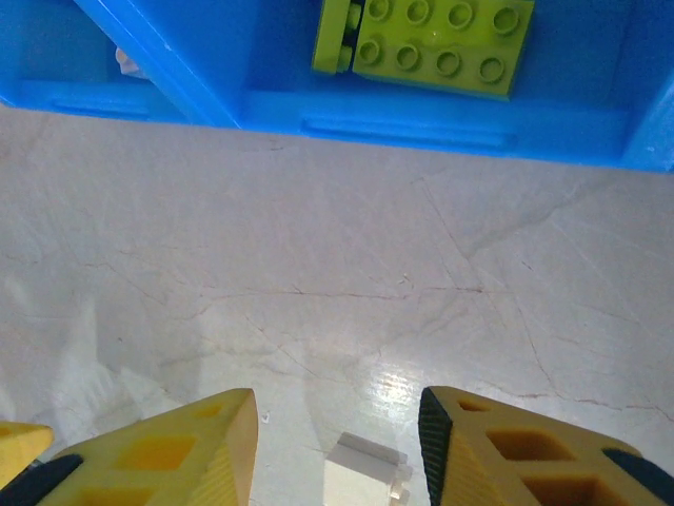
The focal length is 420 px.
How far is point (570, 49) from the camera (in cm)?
15.3
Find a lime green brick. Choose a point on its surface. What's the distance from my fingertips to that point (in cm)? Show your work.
Where the fingertips would meet: pixel (338, 410), depth ≈ 9.3 cm
Lime green brick: pixel (448, 44), depth ≈ 15.6 cm
Forward = object depth - fingertip depth = 15.6 - 9.3 = 6.3 cm
Right of the fingertips ≈ 4.3 cm
Down from the fingertips ≈ -11.5 cm
Straight-line distance = sqrt(forward^2 + right^2 + down^2) = sqrt(6.3^2 + 4.3^2 + (-11.5)^2) = 13.8 cm
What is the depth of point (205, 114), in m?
0.161
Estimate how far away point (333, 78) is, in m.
0.186
